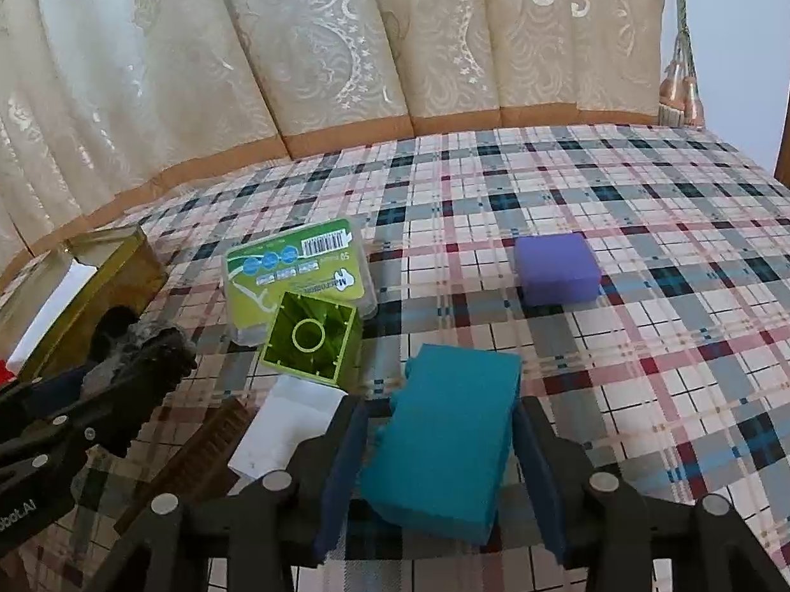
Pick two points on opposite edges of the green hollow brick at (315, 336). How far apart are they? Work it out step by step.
True size ≈ 3.2 cm
Endpoints: (304, 378), (326, 299)
Apparent size = sqrt((326 - 304)^2 + (378 - 299)^2) = 82 px
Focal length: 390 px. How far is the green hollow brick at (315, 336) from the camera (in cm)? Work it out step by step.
Distance = focal length * true size / apparent size = 390 * 3.2 / 82 = 15.2 cm
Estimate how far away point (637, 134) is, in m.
0.377
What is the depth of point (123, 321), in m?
0.143
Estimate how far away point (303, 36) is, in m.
0.316
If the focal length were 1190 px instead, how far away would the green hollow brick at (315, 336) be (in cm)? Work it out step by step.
Distance = focal length * true size / apparent size = 1190 * 3.2 / 82 = 46.4 cm
